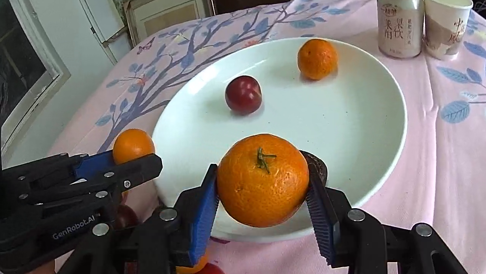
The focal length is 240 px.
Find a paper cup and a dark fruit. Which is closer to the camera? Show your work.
Paper cup: pixel (447, 8), depth ≈ 18.7 cm
Dark fruit: pixel (243, 92), depth ≈ 23.9 cm
Comparison: 18.7 < 23.9
Closer: paper cup
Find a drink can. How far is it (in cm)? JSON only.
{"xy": [400, 9], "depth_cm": 22.4}
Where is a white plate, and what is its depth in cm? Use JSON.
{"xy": [347, 118], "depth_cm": 22.1}
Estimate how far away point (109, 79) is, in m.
0.478
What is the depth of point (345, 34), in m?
0.339
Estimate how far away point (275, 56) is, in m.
0.309
